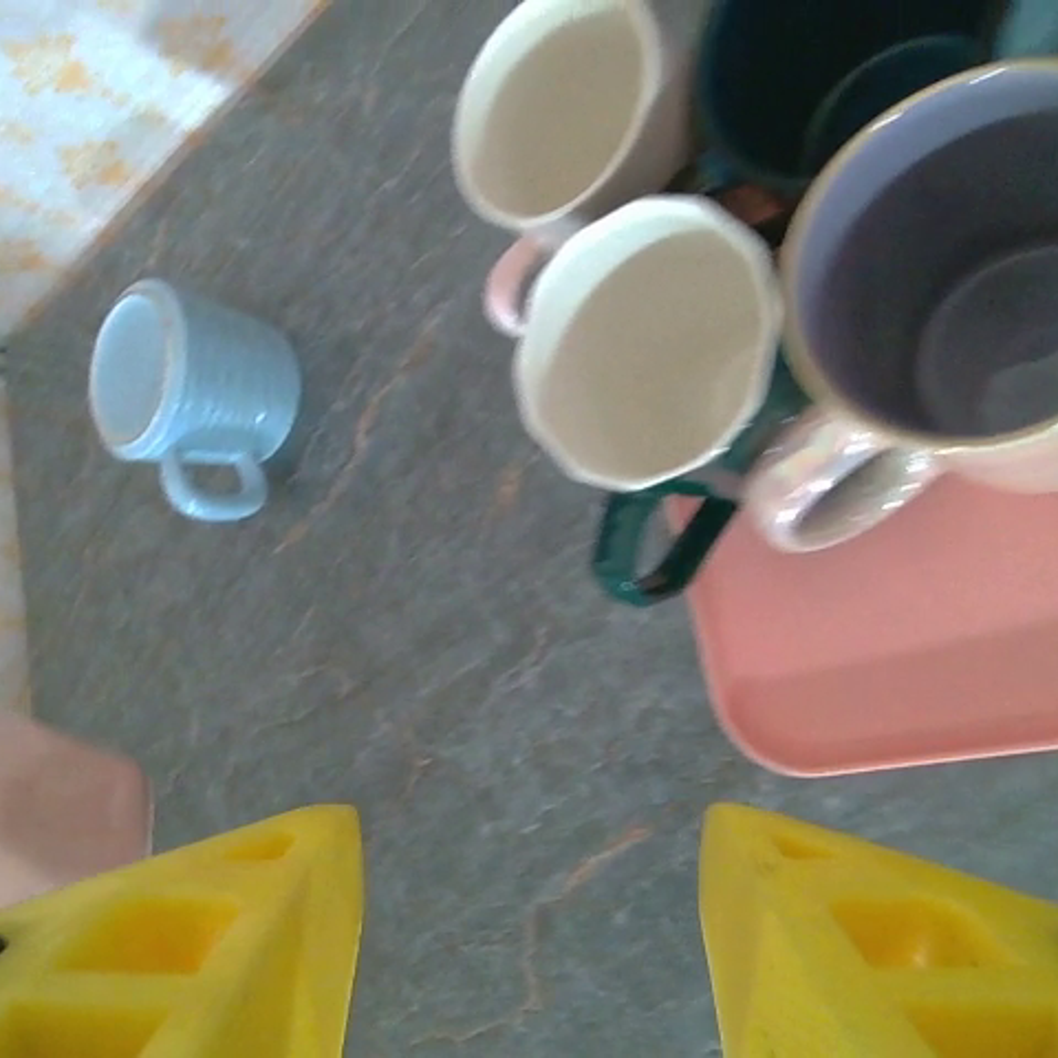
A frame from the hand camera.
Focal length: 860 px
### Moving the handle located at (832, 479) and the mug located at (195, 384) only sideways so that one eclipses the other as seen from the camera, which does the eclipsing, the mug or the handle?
the handle

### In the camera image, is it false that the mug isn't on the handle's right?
no

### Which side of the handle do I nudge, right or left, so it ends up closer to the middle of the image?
right

